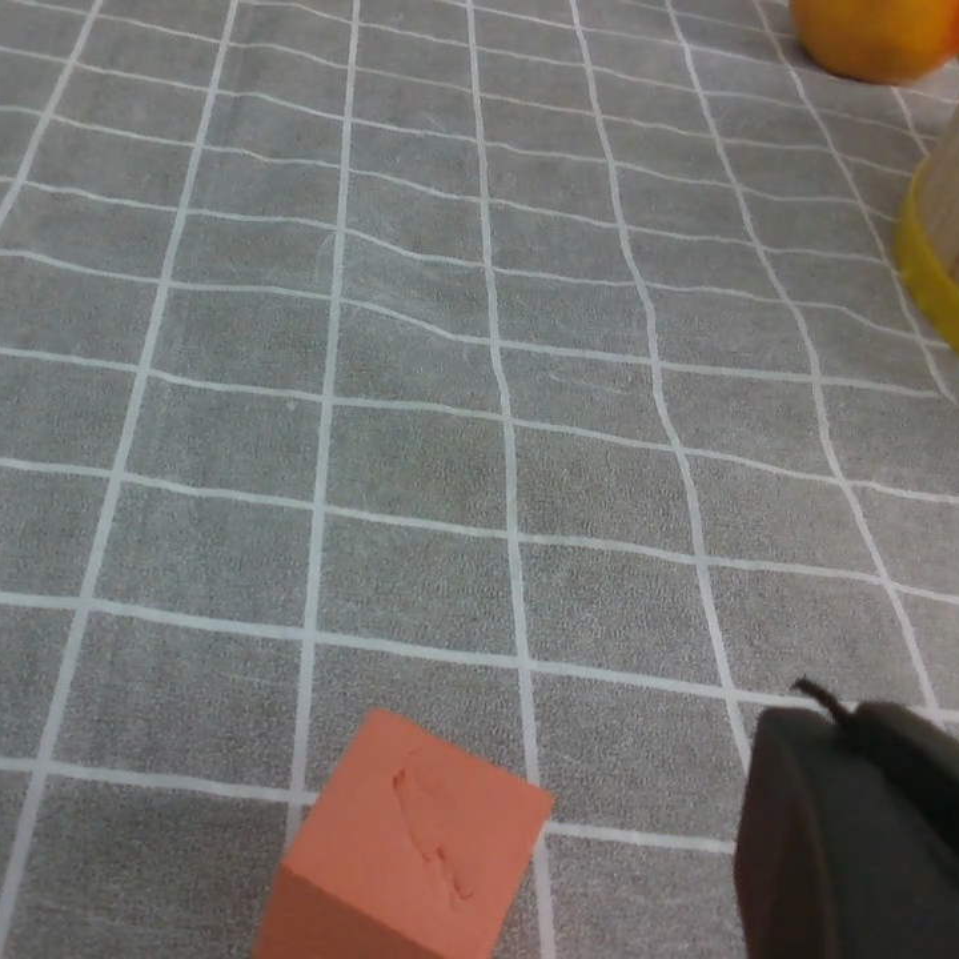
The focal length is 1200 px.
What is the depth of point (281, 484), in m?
0.29
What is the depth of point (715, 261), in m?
0.41
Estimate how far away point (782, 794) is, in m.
0.10
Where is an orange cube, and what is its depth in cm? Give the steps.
Location: (404, 849)
Edges: (300, 826), (507, 910)
Span in pixels = √((507 - 300)² + (910 - 826)²) = 223 px
Real span ≈ 3.4 cm
Distance from the camera = focal length · real span / span in pixels = 1200 · 3.4 / 223 = 18.3 cm
